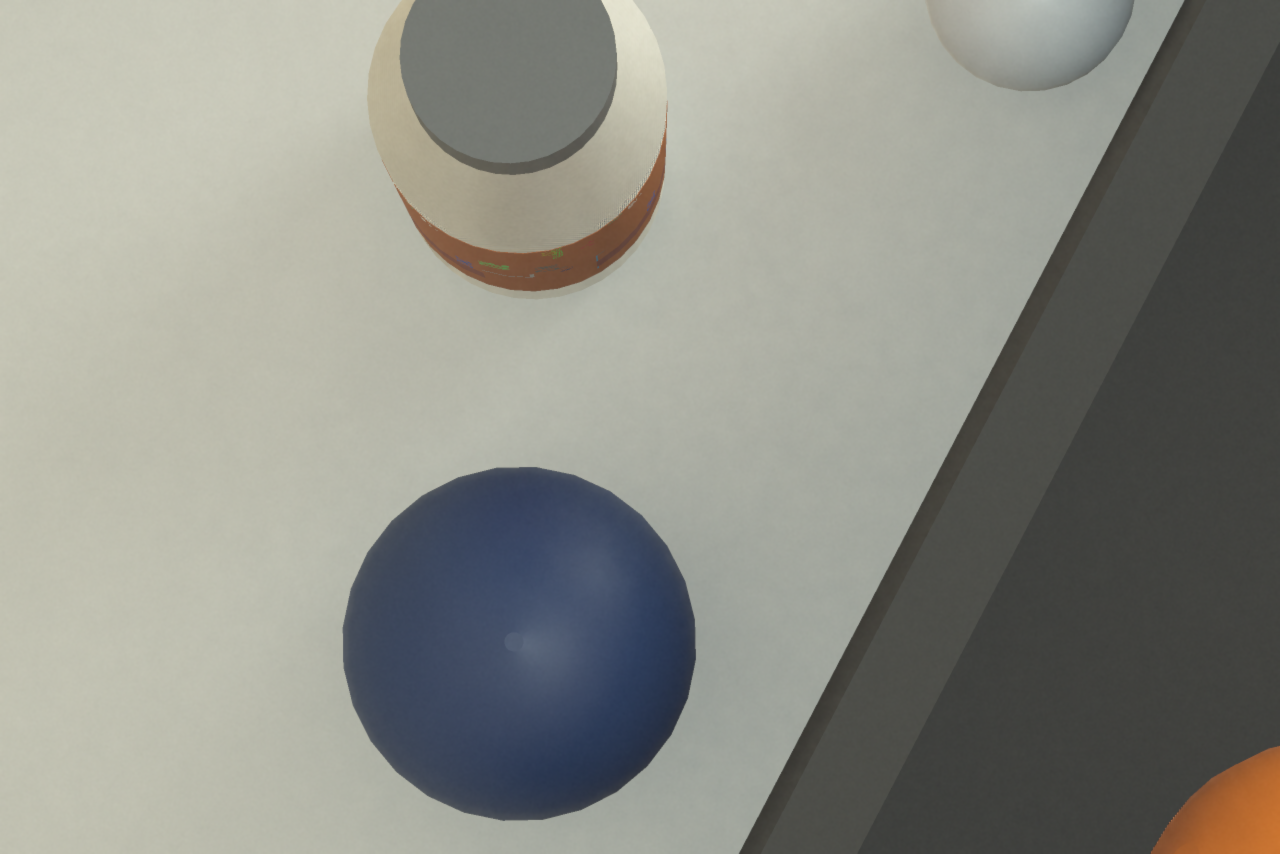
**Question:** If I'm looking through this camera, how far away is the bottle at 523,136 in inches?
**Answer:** 22.1 inches

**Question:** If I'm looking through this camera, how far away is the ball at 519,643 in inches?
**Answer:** 24.6 inches

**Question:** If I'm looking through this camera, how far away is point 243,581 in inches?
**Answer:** 26.9 inches

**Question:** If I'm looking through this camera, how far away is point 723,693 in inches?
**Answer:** 26.8 inches

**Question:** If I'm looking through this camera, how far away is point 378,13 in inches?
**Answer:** 27.1 inches

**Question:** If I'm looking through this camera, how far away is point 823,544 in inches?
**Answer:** 26.9 inches

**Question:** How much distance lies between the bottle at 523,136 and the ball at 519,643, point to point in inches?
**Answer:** 3.8 inches

